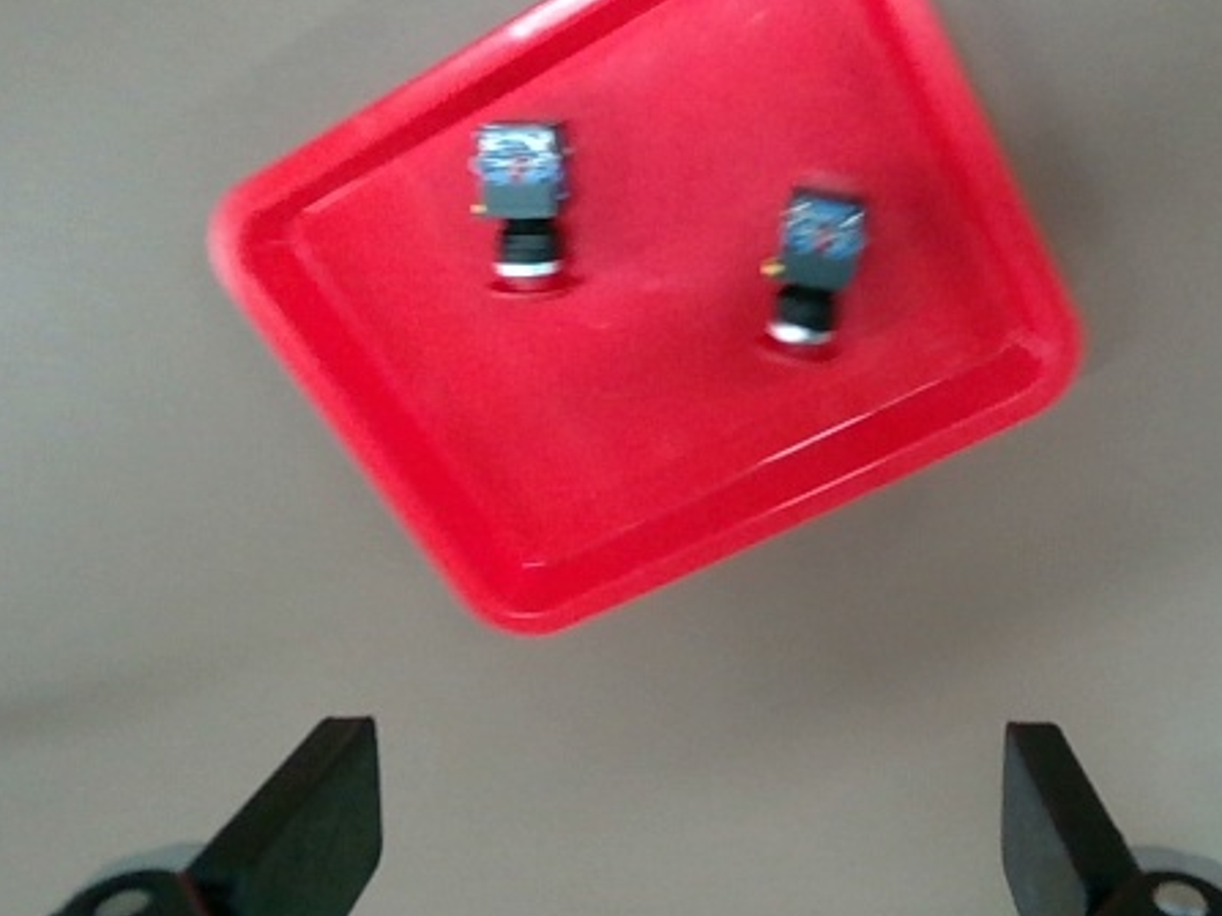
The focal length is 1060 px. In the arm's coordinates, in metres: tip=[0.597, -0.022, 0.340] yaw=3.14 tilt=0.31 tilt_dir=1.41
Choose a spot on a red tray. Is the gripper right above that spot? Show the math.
Red tray: pixel (676, 416)
Spot straight below the gripper: (776, 184)
Gap right in the picture ≈ -0.051 m
Gap up in the picture ≈ -0.116 m
Picture right, in the arm's axes = (cos(yaw), sin(yaw)) = (cos(3.14), sin(3.14)) = (-1.000, 0.002)
Picture up, in the arm's axes = (-sin(yaw), cos(yaw)) = (-0.002, -1.000)
Move = gap right × picture right + gap up × picture up = -0.051 × (-1.000, 0.002) + (-0.116) × (-0.002, -1.000) = (0.051, 0.116) m
New position = tip + move = (0.597, -0.022) + (0.051, 0.116) = (0.648, 0.094) m
Distance to move = √(0.051² + 0.116²) = 0.127 m
Lined up (within 0.02 m)? 0.127 ≥ 0.02, so no
